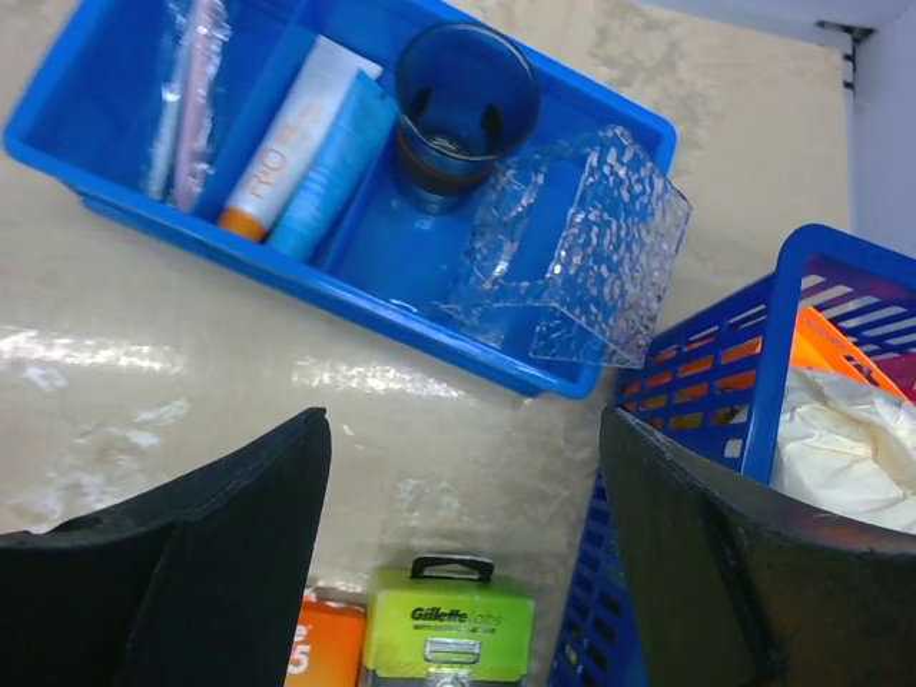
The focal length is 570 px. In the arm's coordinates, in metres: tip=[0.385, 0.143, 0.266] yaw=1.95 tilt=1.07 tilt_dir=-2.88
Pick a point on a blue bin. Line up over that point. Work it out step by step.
Blue bin: pixel (83, 120)
Where the gripper would land: (393, 440)
Error right in the image ~ -0.187 m
Error up in the image ~ 0.181 m
Image right, in the arm's axes = (cos(yaw), sin(yaw)) = (cos(1.95), sin(1.95)) = (-0.370, 0.929)
Image up, in the arm's axes = (-sin(yaw), cos(yaw)) = (-0.929, -0.370)
Move = error right * image right + error up * image up = -0.187 * (-0.370, 0.929) + 0.181 * (-0.929, -0.370) = (-0.099, -0.241) m
Target = tip + move = (0.385, 0.143) + (-0.099, -0.241) = (0.286, -0.098) m
Length of the move = sqrt((-0.099)**2 + (-0.241)**2) = 0.261 m
Already lined up (within 0.02 m)? 0.261 >= 0.02, so no
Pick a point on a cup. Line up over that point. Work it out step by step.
Cup: pixel (468, 92)
Where the gripper would land: (393, 440)
Error right in the image ~ 0.037 m
Error up in the image ~ 0.217 m
Image right, in the arm's axes = (cos(yaw), sin(yaw)) = (cos(1.95), sin(1.95)) = (-0.370, 0.929)
Image up, in the arm's axes = (-sin(yaw), cos(yaw)) = (-0.929, -0.370)
Move = error right * image right + error up * image up = 0.037 * (-0.370, 0.929) + 0.217 * (-0.929, -0.370) = (-0.215, -0.046) m
Target = tip + move = (0.385, 0.143) + (-0.215, -0.046) = (0.170, 0.097) m
Length of the move = sqrt((-0.215)**2 + (-0.046)**2) = 0.220 m
Already lined up (within 0.02 m)? 0.220 >= 0.02, so no
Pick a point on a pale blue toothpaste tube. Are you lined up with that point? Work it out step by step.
Pale blue toothpaste tube: pixel (367, 115)
Where the gripper would land: (393, 440)
Error right in the image ~ -0.026 m
Error up in the image ~ 0.222 m
Image right, in the arm's axes = (cos(yaw), sin(yaw)) = (cos(1.95), sin(1.95)) = (-0.370, 0.929)
Image up, in the arm's axes = (-sin(yaw), cos(yaw)) = (-0.929, -0.370)
Move = error right * image right + error up * image up = -0.026 * (-0.370, 0.929) + 0.222 * (-0.929, -0.370) = (-0.197, -0.106) m
Target = tip + move = (0.385, 0.143) + (-0.197, -0.106) = (0.188, 0.037) m
Length of the move = sqrt((-0.197)**2 + (-0.106)**2) = 0.224 m
Lined up (within 0.02 m)? 0.224 >= 0.02, so no
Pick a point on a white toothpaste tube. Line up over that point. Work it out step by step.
White toothpaste tube: pixel (304, 120)
Where the gripper would land: (393, 440)
Error right in the image ~ -0.067 m
Error up in the image ~ 0.211 m
Image right, in the arm's axes = (cos(yaw), sin(yaw)) = (cos(1.95), sin(1.95)) = (-0.370, 0.929)
Image up, in the arm's axes = (-sin(yaw), cos(yaw)) = (-0.929, -0.370)
Move = error right * image right + error up * image up = -0.067 * (-0.370, 0.929) + 0.211 * (-0.929, -0.370) = (-0.171, -0.140) m
Target = tip + move = (0.385, 0.143) + (-0.171, -0.140) = (0.214, 0.003) m
Length of the move = sqrt((-0.171)**2 + (-0.140)**2) = 0.221 m
Already lined up (within 0.02 m)? 0.221 >= 0.02, so no
